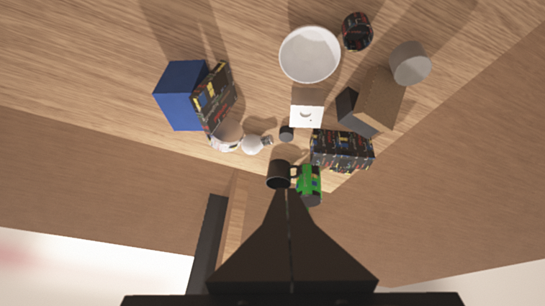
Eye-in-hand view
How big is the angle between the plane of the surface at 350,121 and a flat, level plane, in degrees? approx. 0°
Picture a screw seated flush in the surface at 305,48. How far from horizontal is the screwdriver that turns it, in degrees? approx. 90°
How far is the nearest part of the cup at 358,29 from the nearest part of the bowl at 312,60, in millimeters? approx. 7 millimeters
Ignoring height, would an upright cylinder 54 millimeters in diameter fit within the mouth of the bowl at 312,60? yep
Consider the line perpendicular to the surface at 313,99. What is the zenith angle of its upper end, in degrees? approx. 90°
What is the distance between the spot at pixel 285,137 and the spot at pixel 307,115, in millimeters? approx. 113 millimeters
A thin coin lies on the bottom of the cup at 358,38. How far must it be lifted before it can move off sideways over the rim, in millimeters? approx. 31 millimeters
